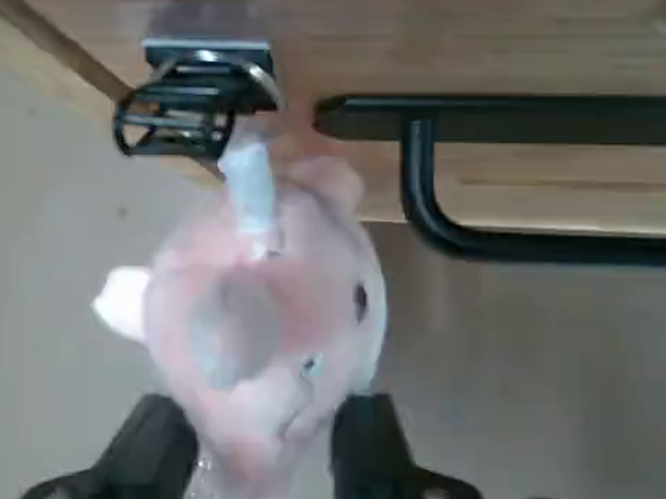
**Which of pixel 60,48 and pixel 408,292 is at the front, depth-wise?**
Pixel 60,48.

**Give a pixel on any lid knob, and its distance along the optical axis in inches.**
I can't see the lid knob here.

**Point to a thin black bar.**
532,120

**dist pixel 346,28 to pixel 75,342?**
Approx. 14.2 in.

